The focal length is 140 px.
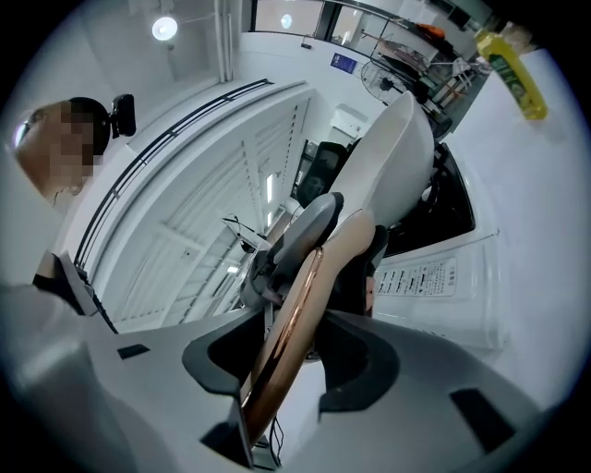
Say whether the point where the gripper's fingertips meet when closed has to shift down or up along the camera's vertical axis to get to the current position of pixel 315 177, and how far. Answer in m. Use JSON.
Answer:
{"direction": "up", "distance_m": 0.368}

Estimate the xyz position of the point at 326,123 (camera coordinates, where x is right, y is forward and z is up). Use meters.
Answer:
(0.821, 2.698, 2.757)

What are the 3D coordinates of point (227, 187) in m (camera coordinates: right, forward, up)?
(-1.283, 2.558, 1.053)

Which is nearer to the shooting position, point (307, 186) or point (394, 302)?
point (394, 302)

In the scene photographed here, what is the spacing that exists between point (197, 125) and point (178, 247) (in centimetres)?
198.2

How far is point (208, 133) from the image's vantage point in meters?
1.368

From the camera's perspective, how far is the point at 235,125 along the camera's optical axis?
146.6 centimetres

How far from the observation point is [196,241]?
2553mm

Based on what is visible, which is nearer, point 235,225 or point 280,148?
point 235,225

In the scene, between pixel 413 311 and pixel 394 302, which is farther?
pixel 394 302

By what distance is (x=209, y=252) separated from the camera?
1.251m

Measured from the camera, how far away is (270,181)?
10.666 feet

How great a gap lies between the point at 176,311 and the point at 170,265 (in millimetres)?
1423

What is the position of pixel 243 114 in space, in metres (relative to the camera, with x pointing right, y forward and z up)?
(-0.693, 1.541, 1.799)

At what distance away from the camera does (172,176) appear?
1.173 meters

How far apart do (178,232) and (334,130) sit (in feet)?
11.831

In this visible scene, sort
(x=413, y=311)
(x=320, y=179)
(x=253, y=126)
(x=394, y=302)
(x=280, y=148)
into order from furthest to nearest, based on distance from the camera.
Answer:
(x=280, y=148) → (x=253, y=126) → (x=320, y=179) → (x=394, y=302) → (x=413, y=311)

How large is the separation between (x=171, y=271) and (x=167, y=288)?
20.31 inches

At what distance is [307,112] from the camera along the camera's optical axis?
269.2 centimetres

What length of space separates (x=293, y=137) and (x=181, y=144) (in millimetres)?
3201

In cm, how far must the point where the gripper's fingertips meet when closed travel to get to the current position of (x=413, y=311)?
13.7

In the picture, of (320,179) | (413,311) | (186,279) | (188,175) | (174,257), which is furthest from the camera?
(174,257)

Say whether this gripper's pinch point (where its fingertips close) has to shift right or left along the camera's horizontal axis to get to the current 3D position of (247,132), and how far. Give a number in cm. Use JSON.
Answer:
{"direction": "left", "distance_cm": 65.1}

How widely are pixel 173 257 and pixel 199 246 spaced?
530mm

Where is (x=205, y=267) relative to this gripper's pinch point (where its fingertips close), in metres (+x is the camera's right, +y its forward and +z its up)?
(-0.925, 1.252, -0.248)

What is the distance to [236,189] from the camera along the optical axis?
289.5cm

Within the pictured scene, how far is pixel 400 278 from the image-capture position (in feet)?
0.481
